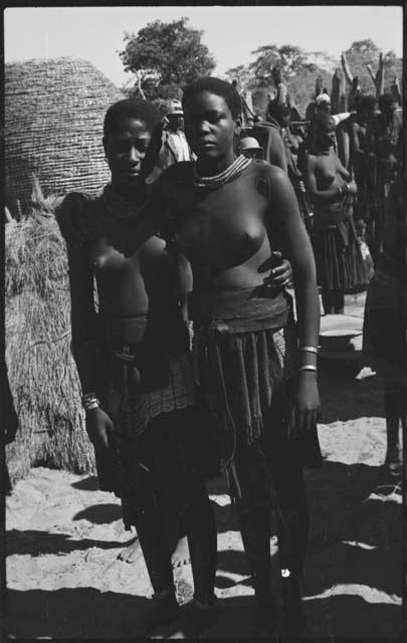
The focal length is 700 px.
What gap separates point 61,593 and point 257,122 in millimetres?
5752

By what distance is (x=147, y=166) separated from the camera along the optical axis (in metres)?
2.32

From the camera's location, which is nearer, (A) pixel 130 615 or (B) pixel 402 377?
(A) pixel 130 615

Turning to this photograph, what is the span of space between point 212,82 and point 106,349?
3.15 ft

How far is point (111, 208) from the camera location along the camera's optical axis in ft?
7.82

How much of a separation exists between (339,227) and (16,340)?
12.2 feet

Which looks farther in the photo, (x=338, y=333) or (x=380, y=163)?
(x=380, y=163)

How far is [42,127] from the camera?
9.48 meters

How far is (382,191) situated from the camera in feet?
25.9

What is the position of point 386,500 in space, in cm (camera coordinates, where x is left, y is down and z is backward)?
(-93, 91, -355)

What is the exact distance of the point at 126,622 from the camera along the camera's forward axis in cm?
273

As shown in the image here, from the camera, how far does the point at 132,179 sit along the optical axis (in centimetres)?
231

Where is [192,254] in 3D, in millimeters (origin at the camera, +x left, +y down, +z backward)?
(37, -221, -2318)

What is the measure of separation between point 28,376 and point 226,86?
8.10ft

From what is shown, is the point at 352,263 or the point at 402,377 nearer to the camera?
the point at 402,377

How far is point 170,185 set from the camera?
2.36 meters

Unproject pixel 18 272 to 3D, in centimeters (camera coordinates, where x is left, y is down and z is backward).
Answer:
(112, -30, -424)

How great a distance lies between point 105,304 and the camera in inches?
95.9

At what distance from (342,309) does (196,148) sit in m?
5.27

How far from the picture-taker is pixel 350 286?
7.00 metres

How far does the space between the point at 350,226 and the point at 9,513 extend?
4.49m

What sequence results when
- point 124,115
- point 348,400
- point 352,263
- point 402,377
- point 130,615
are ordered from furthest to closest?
1. point 352,263
2. point 348,400
3. point 402,377
4. point 130,615
5. point 124,115

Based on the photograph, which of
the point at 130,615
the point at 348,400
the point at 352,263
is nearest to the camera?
the point at 130,615
